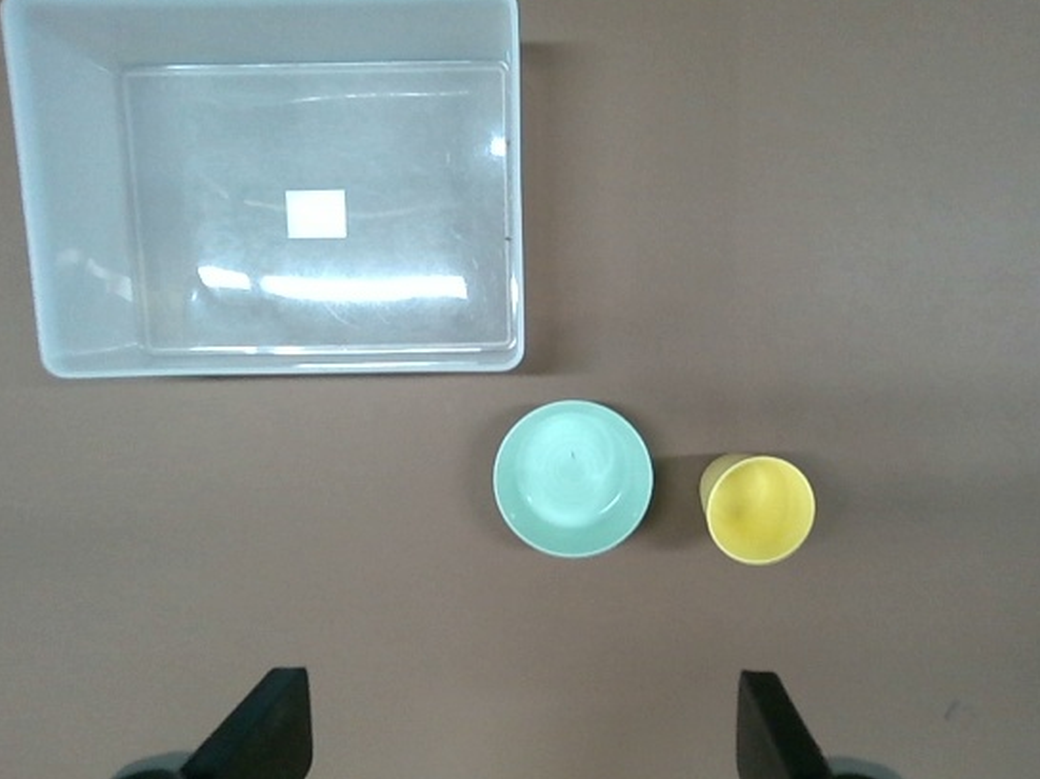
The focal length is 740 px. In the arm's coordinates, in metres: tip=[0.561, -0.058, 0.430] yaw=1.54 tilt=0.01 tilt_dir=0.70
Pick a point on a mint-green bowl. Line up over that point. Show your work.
Mint-green bowl: pixel (574, 465)
Going straight down, the gripper lands at: (554, 462)
Error right in the image ~ 0.015 m
Error up in the image ~ -0.003 m
Image right, in the arm's axes = (cos(yaw), sin(yaw)) = (cos(1.54), sin(1.54)) = (0.031, 1.000)
Image up, in the arm's axes = (-sin(yaw), cos(yaw)) = (-1.000, 0.031)
Move = error right * image right + error up * image up = 0.015 * (0.031, 1.000) + (-0.003) * (-1.000, 0.031) = (0.003, 0.015) m
Goal = tip + move = (0.561, -0.058) + (0.003, 0.015) = (0.564, -0.043) m
Length of the move = sqrt(0.003**2 + 0.015**2) = 0.015 m
Lined up before the move (within 0.02 m)? 0.015 < 0.02, so yes
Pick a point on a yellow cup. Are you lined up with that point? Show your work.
Yellow cup: pixel (757, 496)
Going straight down, the gripper lands at: (554, 462)
Error right in the image ~ 0.154 m
Error up in the image ~ -0.022 m
Image right, in the arm's axes = (cos(yaw), sin(yaw)) = (cos(1.54), sin(1.54)) = (0.031, 1.000)
Image up, in the arm's axes = (-sin(yaw), cos(yaw)) = (-1.000, 0.031)
Move = error right * image right + error up * image up = 0.154 * (0.031, 1.000) + (-0.022) * (-1.000, 0.031) = (0.027, 0.153) m
Goal = tip + move = (0.561, -0.058) + (0.027, 0.153) = (0.588, 0.095) m
Length of the move = sqrt(0.027**2 + 0.153**2) = 0.155 m
Lined up (within 0.02 m)? 0.155 >= 0.02, so no
